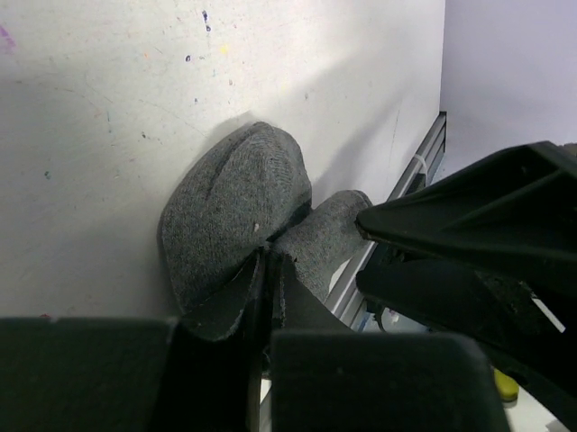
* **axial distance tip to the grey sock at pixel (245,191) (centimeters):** 0.6
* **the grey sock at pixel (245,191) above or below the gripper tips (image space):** above
